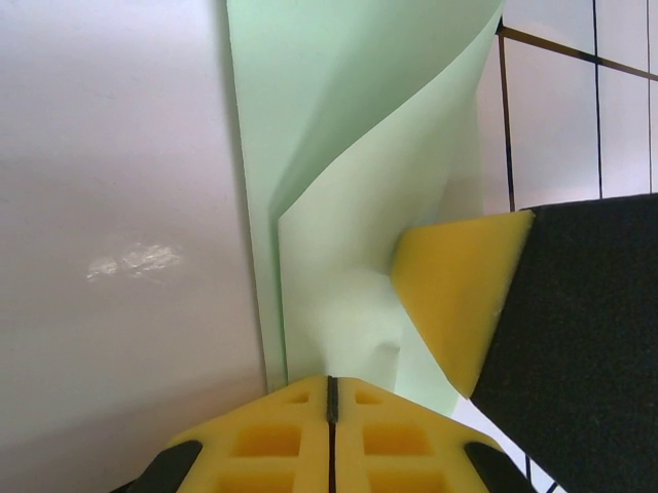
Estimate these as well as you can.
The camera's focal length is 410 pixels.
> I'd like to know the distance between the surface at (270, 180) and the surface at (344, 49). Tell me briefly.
Just about 4.0 cm.
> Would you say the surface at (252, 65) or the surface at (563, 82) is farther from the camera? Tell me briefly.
I'd go with the surface at (563, 82).
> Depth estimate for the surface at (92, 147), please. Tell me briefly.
Close to 6.7 cm.
